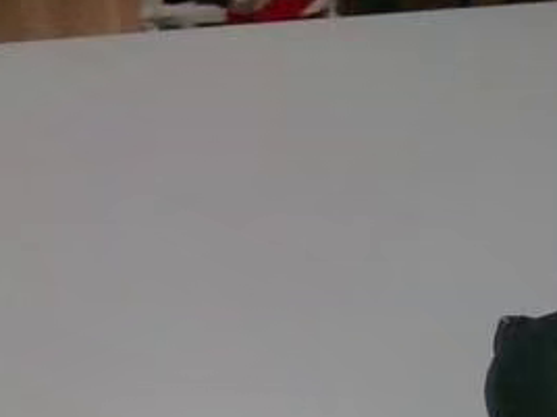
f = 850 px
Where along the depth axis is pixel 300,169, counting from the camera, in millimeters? 470 mm.
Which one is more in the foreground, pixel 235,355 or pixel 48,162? Pixel 235,355.
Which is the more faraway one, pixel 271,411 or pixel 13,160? Pixel 13,160.
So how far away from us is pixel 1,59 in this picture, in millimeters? 656 mm.
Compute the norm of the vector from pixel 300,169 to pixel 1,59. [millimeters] 311 mm.
